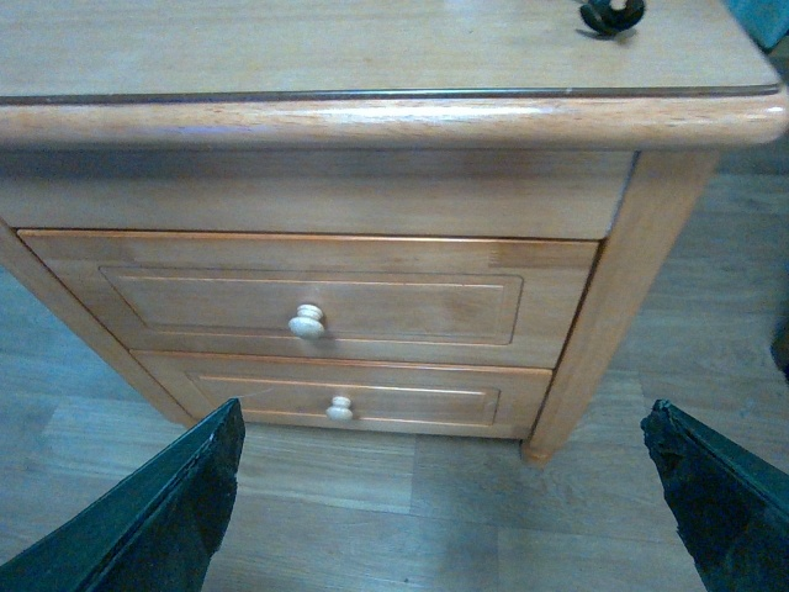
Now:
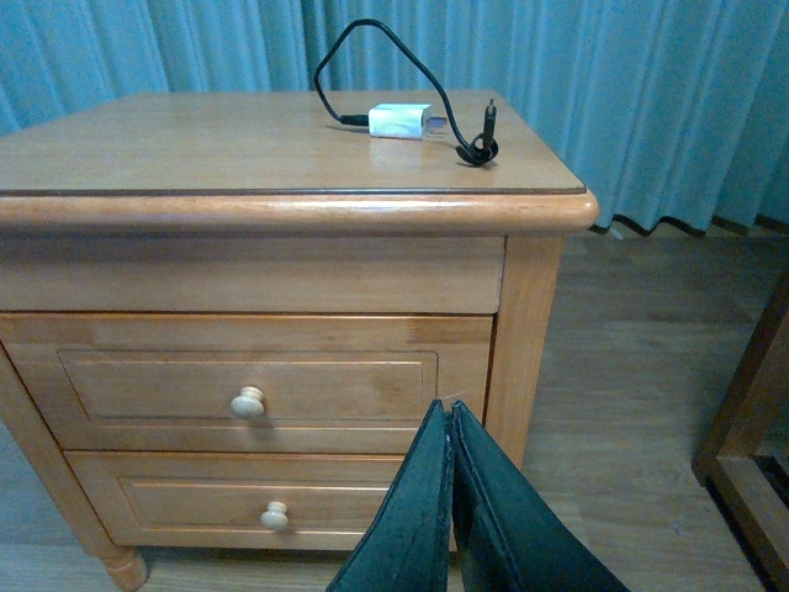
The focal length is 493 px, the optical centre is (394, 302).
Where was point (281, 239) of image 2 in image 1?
[336, 154]
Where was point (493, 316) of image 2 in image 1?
[600, 242]
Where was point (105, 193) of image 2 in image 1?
[106, 99]
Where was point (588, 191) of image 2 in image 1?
[781, 91]
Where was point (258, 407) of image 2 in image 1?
[317, 328]
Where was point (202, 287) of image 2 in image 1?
[244, 208]
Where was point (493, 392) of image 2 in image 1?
[584, 317]
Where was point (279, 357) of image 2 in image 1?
[338, 277]
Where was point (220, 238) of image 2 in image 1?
[258, 152]
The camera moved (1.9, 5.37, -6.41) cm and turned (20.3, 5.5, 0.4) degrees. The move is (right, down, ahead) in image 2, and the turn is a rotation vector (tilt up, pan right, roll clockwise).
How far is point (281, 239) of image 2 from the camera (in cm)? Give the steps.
Same point in image 1: (336, 154)
Lens distortion: small
With the camera's turn undone = (336, 154) rotated by (-20.3, -5.5, -0.4) degrees = (290, 333)
Disparity in y = 333 - 239 = 94 px
Pixels from centre = 333 - 302 = 31 px
Depth = (focal length * move down - pixels from centre * move ahead) / disparity = (493 * 5.37 - 31 * (-6.41)) / 94 = (2647.41 - (-198.71)) / 94 = 2846.12 / 94 = 30.3 cm
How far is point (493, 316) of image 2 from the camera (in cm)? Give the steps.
Same point in image 1: (600, 242)
Lens distortion: small
With the camera's turn undone = (600, 242) rotated by (-20.3, -5.5, -0.4) degrees = (550, 417)
Disparity in y = 417 - 316 = 101 px
Pixels from centre = 417 - 302 = 115 px
Depth = (focal length * move down - pixels from centre * move ahead) / disparity = (493 * 5.37 - 115 * (-6.41)) / 101 = (2647.41 - (-737.15)) / 101 = 3384.56 / 101 = 33.5 cm
